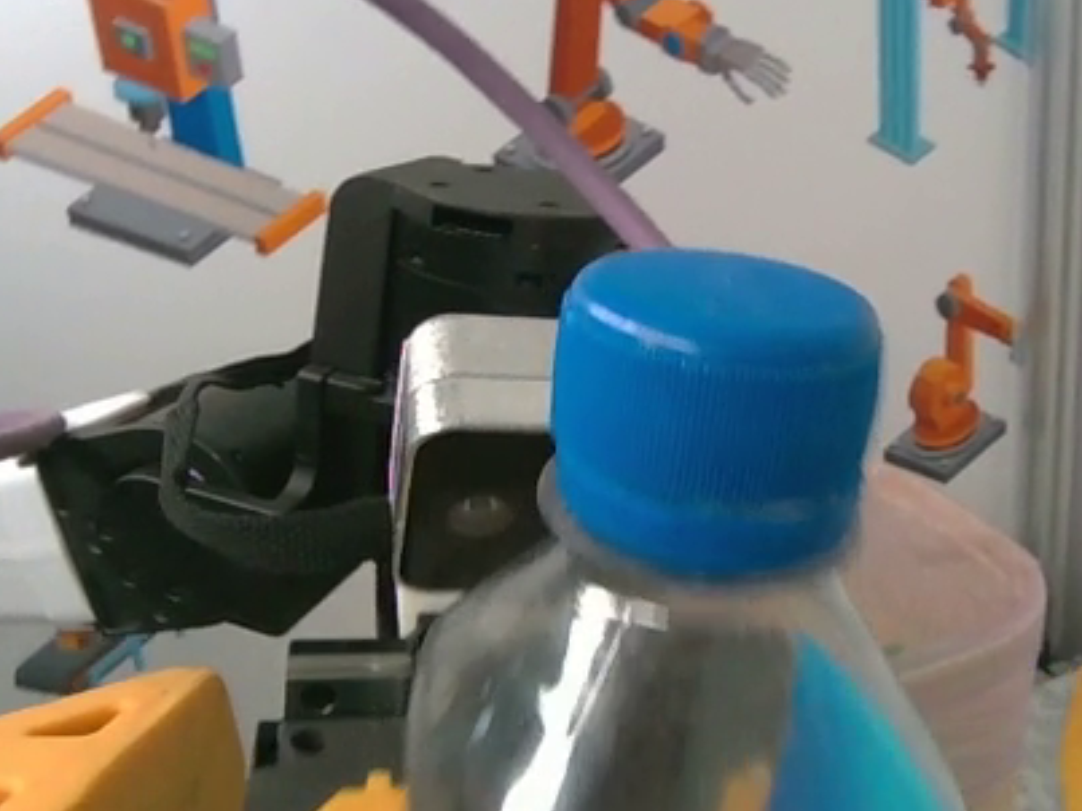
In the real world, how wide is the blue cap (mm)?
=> about 26 mm
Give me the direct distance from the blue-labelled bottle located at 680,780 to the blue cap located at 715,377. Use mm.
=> about 33 mm
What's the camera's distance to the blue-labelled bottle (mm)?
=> about 85 mm
